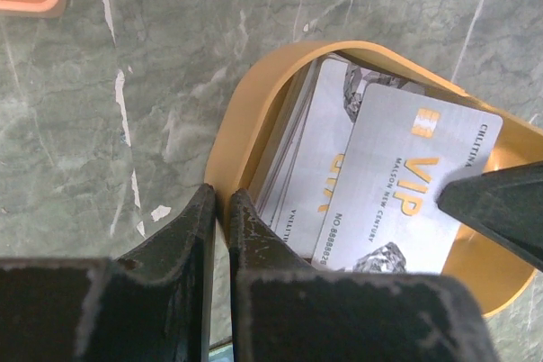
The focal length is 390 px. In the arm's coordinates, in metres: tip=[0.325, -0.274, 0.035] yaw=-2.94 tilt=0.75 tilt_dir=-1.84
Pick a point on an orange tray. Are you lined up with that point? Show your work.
Orange tray: at (494, 272)
Spot straight below the gripper: (204, 173)
Gap right in the picture ≈ 0.149 m
Gap up in the picture ≈ -0.060 m
Picture right, in the arm's axes = (cos(yaw), sin(yaw)) = (cos(-2.94), sin(-2.94)) = (-0.980, -0.200)
Picture up, in the arm's axes = (-sin(yaw), cos(yaw)) = (0.200, -0.980)
Move = gap right × picture right + gap up × picture up = 0.149 × (-0.980, -0.200) + (-0.060) × (0.200, -0.980) = (-0.158, 0.029) m
Target = tip + move = (0.325, -0.274) + (-0.158, 0.029) = (0.167, -0.245) m
Length of the move = √((-0.158)² + 0.029²) = 0.161 m
Lined up (within 0.02 m)? 0.161 ≥ 0.02, so no
